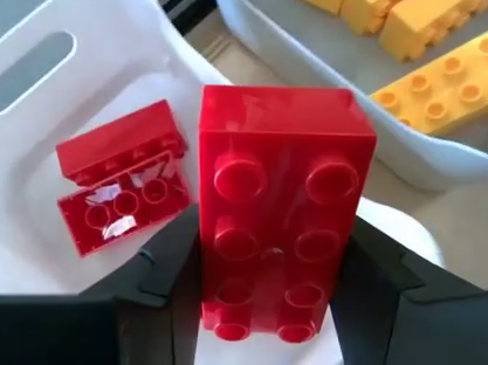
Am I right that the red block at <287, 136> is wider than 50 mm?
Nope.
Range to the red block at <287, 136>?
6.7 cm.
